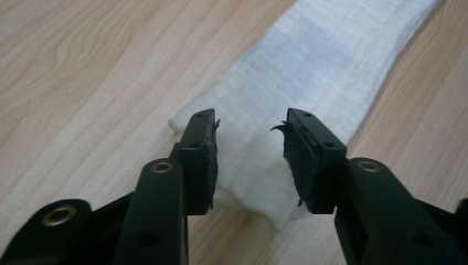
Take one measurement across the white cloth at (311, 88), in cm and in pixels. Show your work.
Actual size ~ 8.3 cm
Endpoints: (254, 45), (359, 124)
Size in pixels = sqrt((359 - 254)**2 + (124 - 45)**2) = 131 px
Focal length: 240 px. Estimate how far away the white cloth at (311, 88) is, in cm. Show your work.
Distance = focal length * actual size / size in pixels = 240 * 8.3 / 131 = 15.2 cm
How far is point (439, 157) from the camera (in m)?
0.140
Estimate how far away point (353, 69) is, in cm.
15.7
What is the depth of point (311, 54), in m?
0.159
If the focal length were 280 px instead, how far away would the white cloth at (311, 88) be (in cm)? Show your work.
Distance = focal length * actual size / size in pixels = 280 * 8.3 / 131 = 17.7 cm
